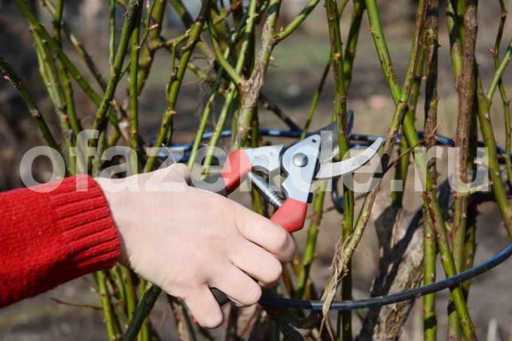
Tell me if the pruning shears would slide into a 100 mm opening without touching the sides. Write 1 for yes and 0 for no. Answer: 1
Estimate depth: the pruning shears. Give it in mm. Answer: 710 mm
